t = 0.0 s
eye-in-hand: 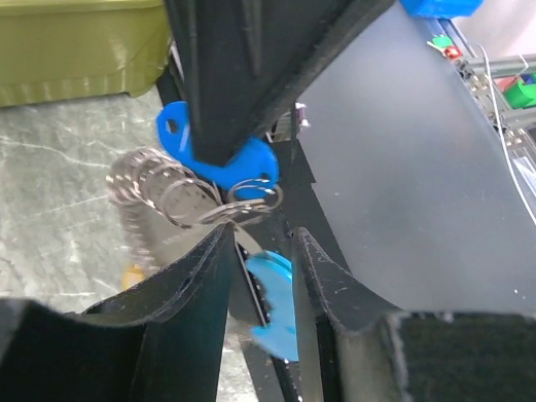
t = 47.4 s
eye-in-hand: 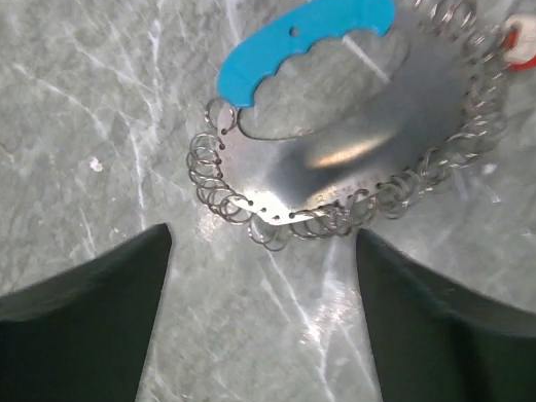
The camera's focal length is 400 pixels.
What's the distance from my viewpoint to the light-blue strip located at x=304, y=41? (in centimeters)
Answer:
It's 24.2 cm away.
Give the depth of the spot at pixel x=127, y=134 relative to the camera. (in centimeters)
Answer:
It's 27.6 cm away.
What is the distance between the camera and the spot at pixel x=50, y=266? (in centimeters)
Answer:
About 30.6 cm.
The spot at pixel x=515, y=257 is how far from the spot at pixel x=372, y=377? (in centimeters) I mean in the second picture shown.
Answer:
It comes to 20.0 cm.
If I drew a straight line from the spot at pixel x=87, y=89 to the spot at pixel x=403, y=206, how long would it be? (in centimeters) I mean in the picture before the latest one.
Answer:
Close to 42.1 cm.
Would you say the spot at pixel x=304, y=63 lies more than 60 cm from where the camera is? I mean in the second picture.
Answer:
no
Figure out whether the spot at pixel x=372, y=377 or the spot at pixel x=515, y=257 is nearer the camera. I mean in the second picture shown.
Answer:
The spot at pixel x=372, y=377 is in front.
